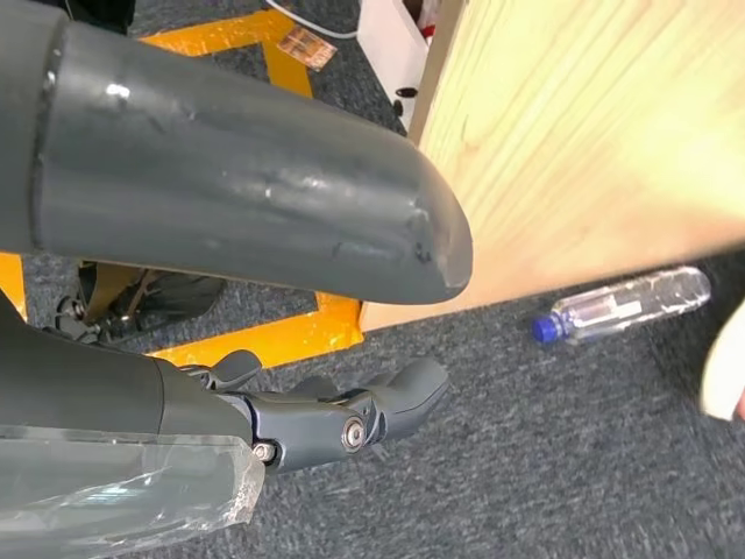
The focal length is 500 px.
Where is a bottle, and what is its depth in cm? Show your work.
Location: (621, 306)
Edges: (532, 331), (709, 281)
Apparent size = sqrt((709 - 532)**2 + (331 - 281)**2) = 184 px
Physical size ~ 22.7 cm
Distance = focal length * physical size / apparent size = 500 * 22.7 / 184 = 61.7 cm
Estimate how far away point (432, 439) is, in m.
0.610
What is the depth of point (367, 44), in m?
0.733
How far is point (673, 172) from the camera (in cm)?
31.6
